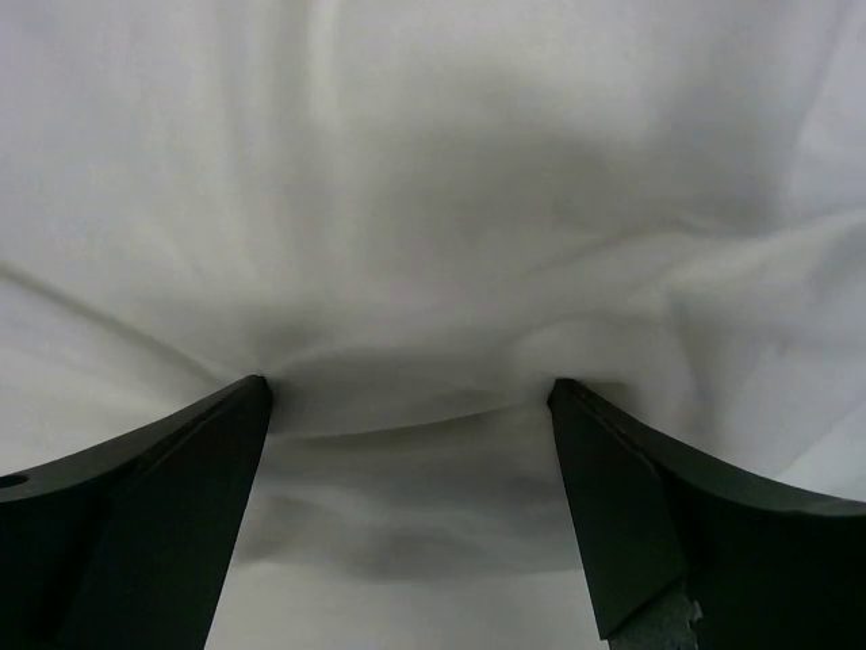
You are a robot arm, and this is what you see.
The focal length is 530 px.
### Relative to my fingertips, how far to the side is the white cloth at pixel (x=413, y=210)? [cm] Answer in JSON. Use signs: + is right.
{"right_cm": 0.1}

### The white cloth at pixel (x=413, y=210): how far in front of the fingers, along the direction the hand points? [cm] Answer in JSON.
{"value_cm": 2.6}

